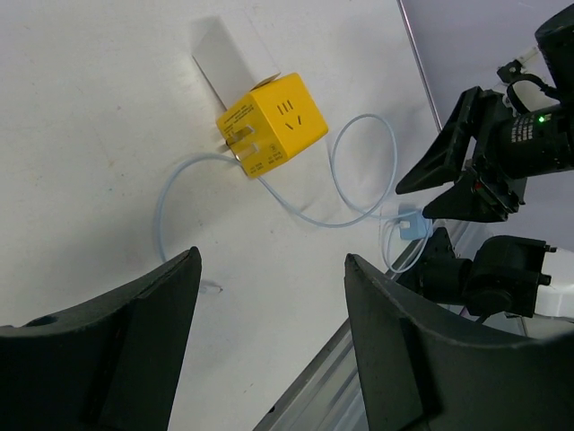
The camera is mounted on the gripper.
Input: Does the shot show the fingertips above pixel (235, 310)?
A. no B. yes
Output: B
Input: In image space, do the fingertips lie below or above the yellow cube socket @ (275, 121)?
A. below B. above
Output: A
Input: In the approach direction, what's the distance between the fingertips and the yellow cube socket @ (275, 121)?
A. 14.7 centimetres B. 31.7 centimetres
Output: A
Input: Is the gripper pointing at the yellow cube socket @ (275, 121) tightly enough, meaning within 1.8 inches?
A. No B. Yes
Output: B
